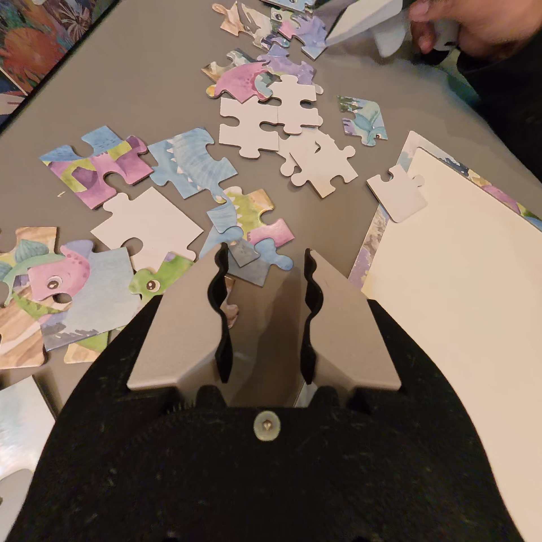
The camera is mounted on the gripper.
Operator: Ranking point column 492, row 24 and point column 88, row 164 by distance from the camera, which comes out farther?
Robot: Point column 492, row 24
Operator: Distance of point column 370, row 375 relative to point column 115, row 202? Give it in cm. Roughly is fine.
Robot: 17 cm
Operator: What's the camera's distance to point column 370, row 375? Give it in cm. Roughly is fine.
Robot: 6 cm
Operator: How far away does point column 481, row 334 sit from the point where this was shot? Give it in cm. Roughly is fine.
Robot: 19 cm
Operator: Is point column 529, row 207 or point column 401, row 308 the nearer one?
Robot: Point column 401, row 308
Operator: From this vantage point, how far off is point column 115, row 202? Give it in cm. Roughly is fine.
Robot: 14 cm
Operator: Calculate the distance from point column 492, row 24 to point column 88, row 164. Give it in cm. Roughly is fine.
Robot: 36 cm
